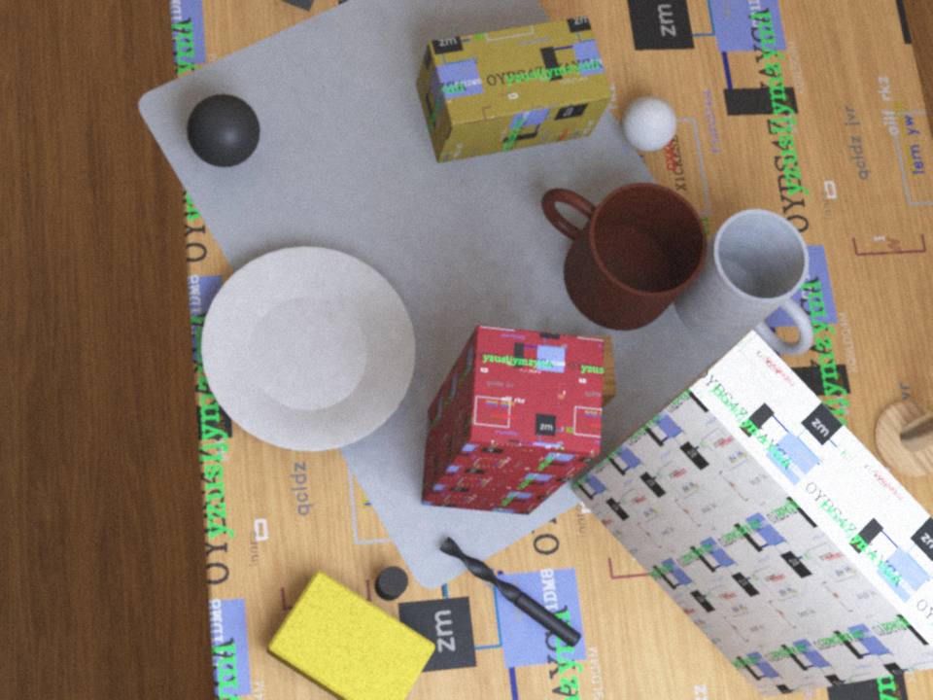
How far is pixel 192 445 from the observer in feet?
6.03

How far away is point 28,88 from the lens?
1.93 meters

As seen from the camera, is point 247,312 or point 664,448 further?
point 247,312

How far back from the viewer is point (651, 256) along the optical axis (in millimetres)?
1117

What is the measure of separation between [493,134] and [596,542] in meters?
0.30

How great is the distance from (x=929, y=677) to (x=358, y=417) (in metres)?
0.45

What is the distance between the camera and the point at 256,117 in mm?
1059

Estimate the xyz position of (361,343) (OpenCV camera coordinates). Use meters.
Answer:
(-0.075, -0.004, 1.059)

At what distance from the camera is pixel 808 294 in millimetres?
1135

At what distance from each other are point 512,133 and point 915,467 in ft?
1.27

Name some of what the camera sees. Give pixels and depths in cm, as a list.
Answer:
- mug (757,270): 111.2 cm
- cap (391,583): 99.2 cm

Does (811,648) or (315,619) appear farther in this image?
(315,619)

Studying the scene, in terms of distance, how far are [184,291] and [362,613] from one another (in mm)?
991

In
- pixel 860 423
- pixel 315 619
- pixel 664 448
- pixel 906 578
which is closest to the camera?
pixel 906 578

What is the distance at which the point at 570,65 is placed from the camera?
107.7cm

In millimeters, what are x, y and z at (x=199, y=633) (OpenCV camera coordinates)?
(-318, 338, 1775)

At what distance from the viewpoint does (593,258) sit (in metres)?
1.03

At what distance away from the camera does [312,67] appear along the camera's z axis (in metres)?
1.12
